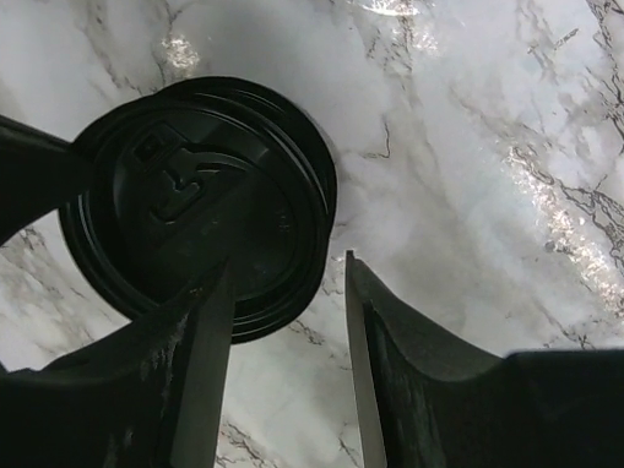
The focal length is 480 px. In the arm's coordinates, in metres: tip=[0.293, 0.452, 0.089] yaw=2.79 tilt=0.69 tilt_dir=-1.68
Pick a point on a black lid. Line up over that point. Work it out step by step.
Black lid: pixel (184, 151)
Spot straight below the gripper: (302, 249)
Gap right in the image ≈ -0.036 m
Gap up in the image ≈ 0.035 m
Image right, in the arm's axes = (cos(yaw), sin(yaw)) = (cos(2.79), sin(2.79)) = (-0.939, 0.344)
Image up, in the arm's axes = (-sin(yaw), cos(yaw)) = (-0.344, -0.939)
Move = gap right × image right + gap up × image up = -0.036 × (-0.939, 0.344) + 0.035 × (-0.344, -0.939) = (0.022, -0.045) m
New position = tip + move = (0.293, 0.452) + (0.022, -0.045) = (0.315, 0.407) m
Length of the move = √(0.022² + (-0.045)²) = 0.050 m
Lined up already (within 0.02 m)? 0.050 ≥ 0.02, so no
